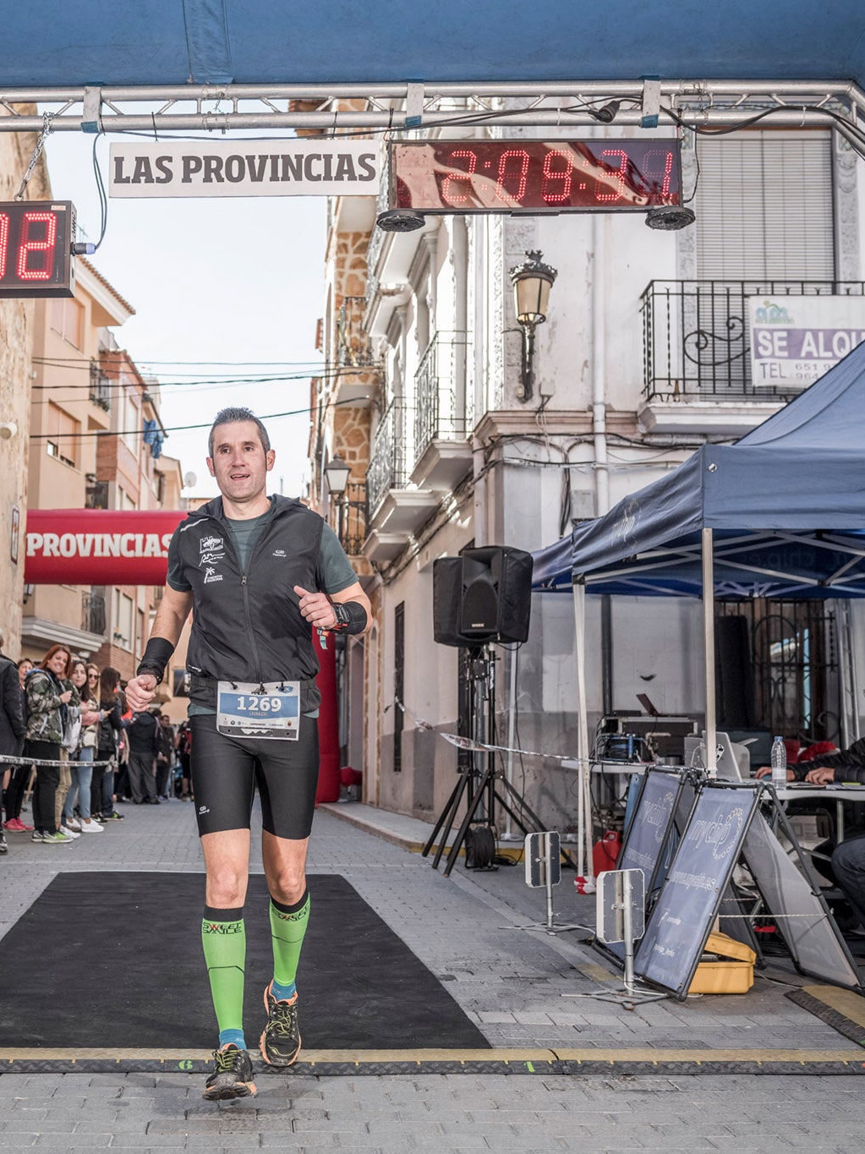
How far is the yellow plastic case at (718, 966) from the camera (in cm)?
619.5
